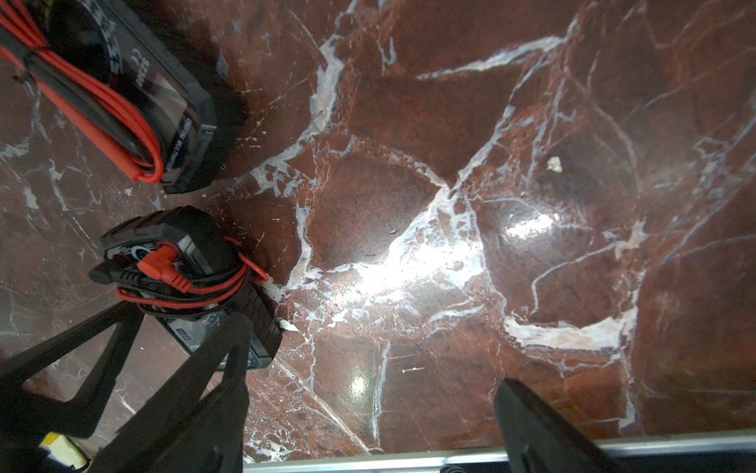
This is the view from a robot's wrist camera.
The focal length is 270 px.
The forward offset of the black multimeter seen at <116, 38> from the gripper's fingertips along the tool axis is 82 mm.
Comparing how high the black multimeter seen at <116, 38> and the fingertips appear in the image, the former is higher.
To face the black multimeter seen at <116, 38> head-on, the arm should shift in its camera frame up.
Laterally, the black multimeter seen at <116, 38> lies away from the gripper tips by 116 mm to the left.
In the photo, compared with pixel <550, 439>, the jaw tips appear higher.
